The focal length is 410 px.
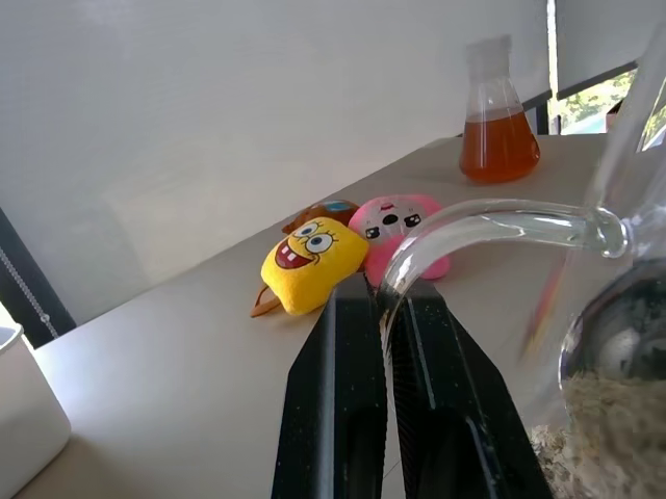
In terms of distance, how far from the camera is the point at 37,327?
54.6 centimetres

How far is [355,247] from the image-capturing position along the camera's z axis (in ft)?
1.131

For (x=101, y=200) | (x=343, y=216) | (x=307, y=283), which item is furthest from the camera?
(x=101, y=200)

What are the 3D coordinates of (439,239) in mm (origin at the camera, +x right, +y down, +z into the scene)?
(21, -2, 81)

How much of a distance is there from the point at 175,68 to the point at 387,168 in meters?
0.348

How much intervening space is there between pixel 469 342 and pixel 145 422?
28.7 centimetres

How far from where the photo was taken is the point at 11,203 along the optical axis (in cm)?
51.6

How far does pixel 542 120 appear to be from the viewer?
44.19 inches

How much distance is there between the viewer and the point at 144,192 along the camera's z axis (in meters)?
0.599

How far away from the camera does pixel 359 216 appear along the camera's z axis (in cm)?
37.3

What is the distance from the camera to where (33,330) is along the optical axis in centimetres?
54.5

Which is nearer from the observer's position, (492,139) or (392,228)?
(392,228)

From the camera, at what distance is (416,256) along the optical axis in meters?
0.082

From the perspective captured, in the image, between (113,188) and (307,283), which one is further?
(113,188)

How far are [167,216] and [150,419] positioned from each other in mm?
396

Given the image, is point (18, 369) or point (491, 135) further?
point (491, 135)

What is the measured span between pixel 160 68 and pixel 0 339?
0.439 m

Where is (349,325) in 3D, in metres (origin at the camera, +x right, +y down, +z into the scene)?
(0.003, 0.013, 0.070)

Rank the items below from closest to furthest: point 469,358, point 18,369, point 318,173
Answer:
point 469,358
point 18,369
point 318,173

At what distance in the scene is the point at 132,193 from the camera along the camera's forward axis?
591 millimetres

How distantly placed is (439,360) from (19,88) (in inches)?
24.70

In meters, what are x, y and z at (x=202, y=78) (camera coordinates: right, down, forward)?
(-0.195, -0.257, 0.605)

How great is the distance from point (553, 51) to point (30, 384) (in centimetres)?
124.8
